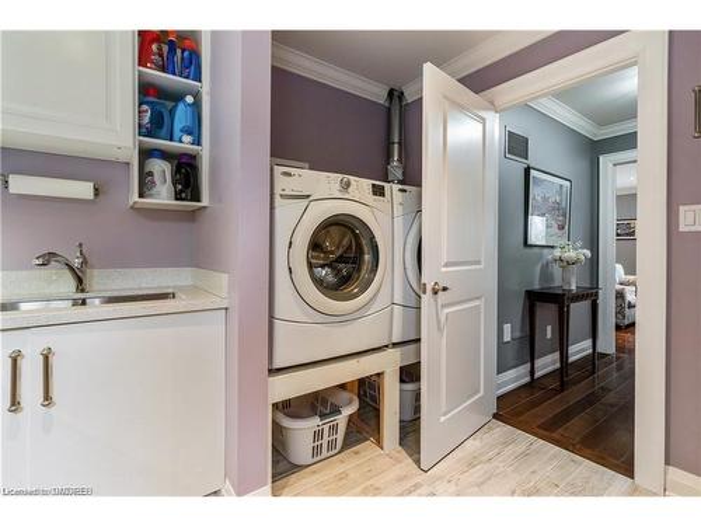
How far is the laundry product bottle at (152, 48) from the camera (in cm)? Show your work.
Edges: (151, 30), (151, 69)
Actual size ≈ 17.1 cm
Size in the image = 69 - 30 = 39 px
Focal length ≈ 340 px
Distance from the camera = focal length × actual size / size in the image = 340 × 17.1 / 39 = 149.1 cm
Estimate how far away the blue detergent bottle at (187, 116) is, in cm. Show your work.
Edges: (187, 94), (187, 144)
Actual size ≈ 23.2 cm
Size in the image = 144 - 94 = 50 px
Distance from the camera = focal length × actual size / size in the image = 340 × 23.2 / 50 = 157.8 cm
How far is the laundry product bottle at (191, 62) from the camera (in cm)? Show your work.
Edges: (191, 38), (191, 80)
Actual size ≈ 19.5 cm
Size in the image = 80 - 38 = 42 px
Distance from the camera = focal length × actual size / size in the image = 340 × 19.5 / 42 = 157.9 cm
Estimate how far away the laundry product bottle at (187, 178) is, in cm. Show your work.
Edges: (186, 154), (186, 201)
Actual size ≈ 22.9 cm
Size in the image = 201 - 154 = 47 px
Distance from the camera = focal length × actual size / size in the image = 340 × 22.9 / 47 = 165.7 cm
